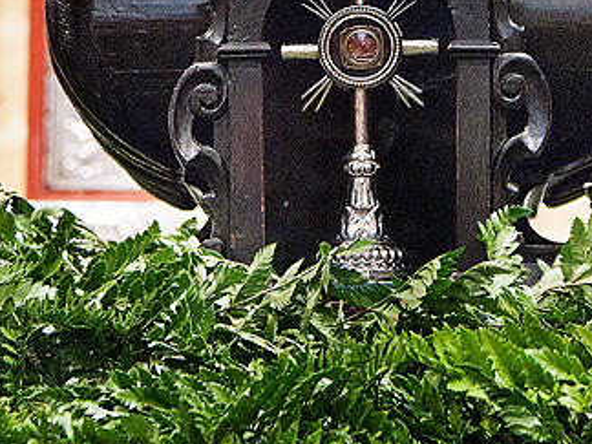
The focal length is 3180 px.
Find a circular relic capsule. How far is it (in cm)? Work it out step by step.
Position in the image: (359, 46)
Endpoints: (318, 55), (399, 37)
Size in pixels = sqrt((399 - 318)**2 + (55 - 37)**2) = 83 px
Physical size ~ 8.0 cm
Depth = focal length * physical size / size in pixels = 3180 * 8.0 / 83 = 306.5 cm
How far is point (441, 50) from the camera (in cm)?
316.9
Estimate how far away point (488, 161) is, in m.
3.144
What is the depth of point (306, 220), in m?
3.177
